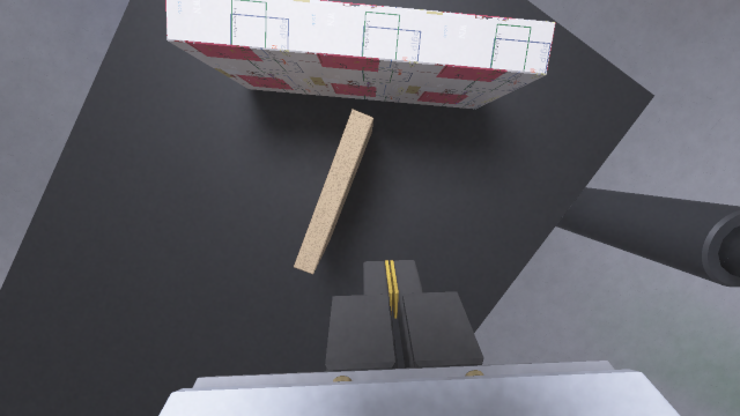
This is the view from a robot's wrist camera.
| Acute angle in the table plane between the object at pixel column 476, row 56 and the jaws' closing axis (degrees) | 6 |
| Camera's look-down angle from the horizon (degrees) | 80 |
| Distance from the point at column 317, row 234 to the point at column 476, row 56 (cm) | 16.3 |
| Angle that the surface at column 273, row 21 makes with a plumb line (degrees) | 90 |
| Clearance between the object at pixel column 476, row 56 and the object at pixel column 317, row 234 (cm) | 2.7 |
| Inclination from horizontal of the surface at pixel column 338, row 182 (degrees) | 0 |
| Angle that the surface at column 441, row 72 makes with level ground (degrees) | 90 |
